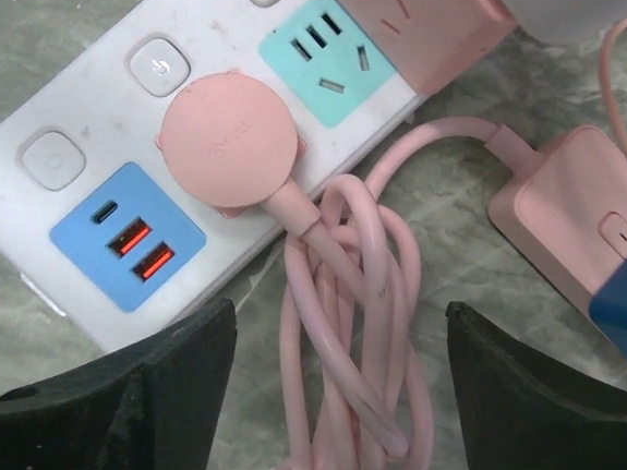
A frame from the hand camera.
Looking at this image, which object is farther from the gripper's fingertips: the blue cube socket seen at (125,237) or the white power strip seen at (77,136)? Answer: the white power strip
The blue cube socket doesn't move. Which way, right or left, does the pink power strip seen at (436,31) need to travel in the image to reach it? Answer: left
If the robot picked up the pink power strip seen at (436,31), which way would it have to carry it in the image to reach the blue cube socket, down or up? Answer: down
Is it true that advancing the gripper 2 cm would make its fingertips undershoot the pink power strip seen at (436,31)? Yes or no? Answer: yes
